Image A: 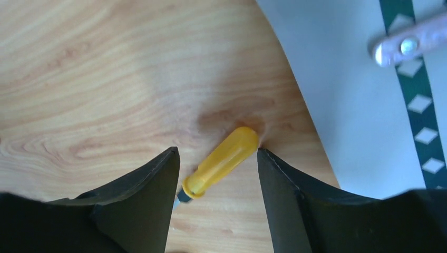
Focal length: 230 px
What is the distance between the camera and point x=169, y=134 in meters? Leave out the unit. 0.169
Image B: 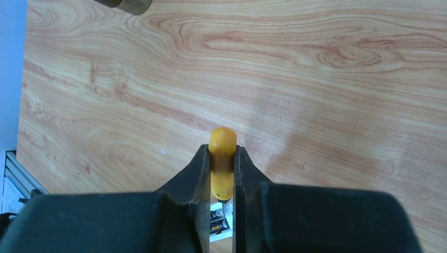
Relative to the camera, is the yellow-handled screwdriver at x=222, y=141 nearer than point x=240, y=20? yes
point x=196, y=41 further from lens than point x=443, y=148 yes
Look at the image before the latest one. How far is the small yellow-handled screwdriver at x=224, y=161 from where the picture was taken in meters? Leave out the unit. 0.145
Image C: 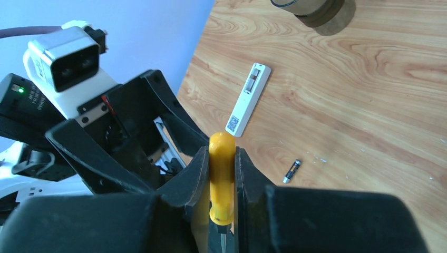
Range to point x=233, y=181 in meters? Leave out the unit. 0.133
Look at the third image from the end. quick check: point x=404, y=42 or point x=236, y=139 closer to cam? point x=404, y=42
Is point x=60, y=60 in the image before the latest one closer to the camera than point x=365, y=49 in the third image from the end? no
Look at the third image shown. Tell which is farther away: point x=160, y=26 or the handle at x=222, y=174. point x=160, y=26
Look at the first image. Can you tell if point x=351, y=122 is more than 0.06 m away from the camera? yes
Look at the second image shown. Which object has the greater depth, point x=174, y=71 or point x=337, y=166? point x=174, y=71
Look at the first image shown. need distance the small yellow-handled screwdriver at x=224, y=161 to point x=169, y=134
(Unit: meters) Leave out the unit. 0.050
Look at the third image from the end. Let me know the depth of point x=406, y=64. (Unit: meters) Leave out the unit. 0.098
